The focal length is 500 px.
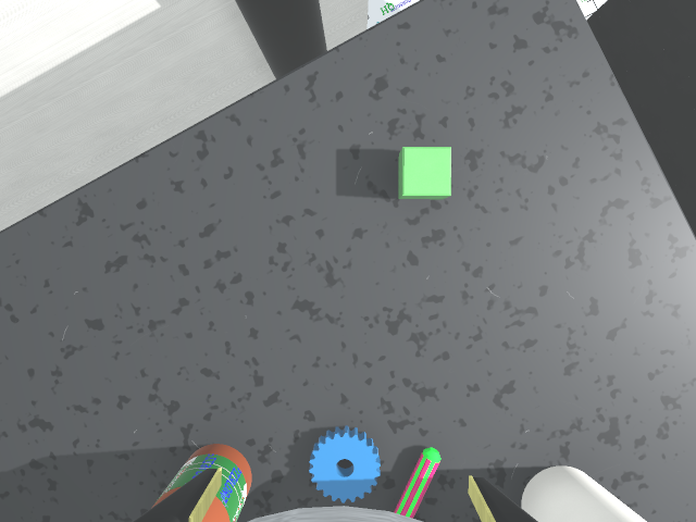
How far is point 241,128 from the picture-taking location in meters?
0.306

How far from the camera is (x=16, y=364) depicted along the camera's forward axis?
1.039 feet

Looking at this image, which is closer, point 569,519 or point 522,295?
point 569,519

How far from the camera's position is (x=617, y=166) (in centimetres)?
30.3

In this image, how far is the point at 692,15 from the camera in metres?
0.541

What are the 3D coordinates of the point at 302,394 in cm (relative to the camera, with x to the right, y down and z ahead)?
(-2.9, 8.4, 31.4)

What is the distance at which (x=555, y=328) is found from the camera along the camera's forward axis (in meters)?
0.309

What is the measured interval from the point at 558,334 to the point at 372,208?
0.140 m

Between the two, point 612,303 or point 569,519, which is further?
point 612,303

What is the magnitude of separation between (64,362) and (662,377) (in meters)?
0.376

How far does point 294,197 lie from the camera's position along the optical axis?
0.308 metres

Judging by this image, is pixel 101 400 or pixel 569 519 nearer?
pixel 569 519

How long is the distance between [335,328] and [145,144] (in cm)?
73.6

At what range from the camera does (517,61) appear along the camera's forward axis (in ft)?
0.988

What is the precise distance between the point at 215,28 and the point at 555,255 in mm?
549

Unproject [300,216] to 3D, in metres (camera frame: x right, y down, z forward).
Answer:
(-0.029, -0.027, 0.309)

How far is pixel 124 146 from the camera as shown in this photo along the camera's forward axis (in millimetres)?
864
